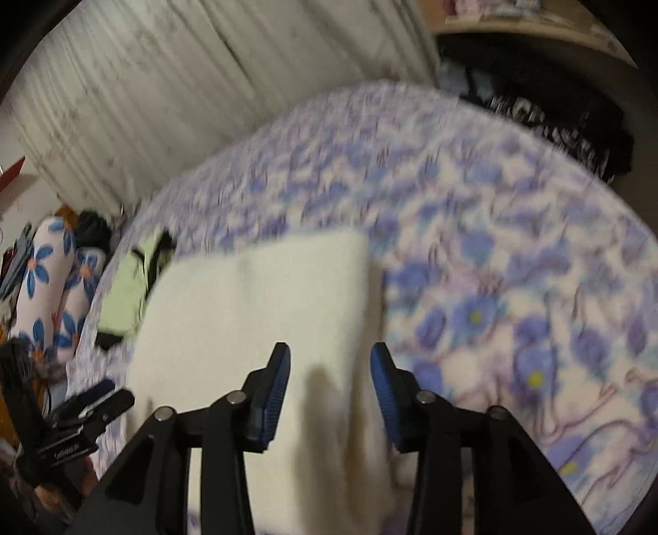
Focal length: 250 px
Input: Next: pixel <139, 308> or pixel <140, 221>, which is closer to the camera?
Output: pixel <139, 308>
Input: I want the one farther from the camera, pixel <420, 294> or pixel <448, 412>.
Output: pixel <420, 294>
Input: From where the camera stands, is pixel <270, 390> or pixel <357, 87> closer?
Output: pixel <270, 390>
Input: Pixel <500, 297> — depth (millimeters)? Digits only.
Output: 183
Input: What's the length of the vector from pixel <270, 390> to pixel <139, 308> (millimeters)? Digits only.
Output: 482
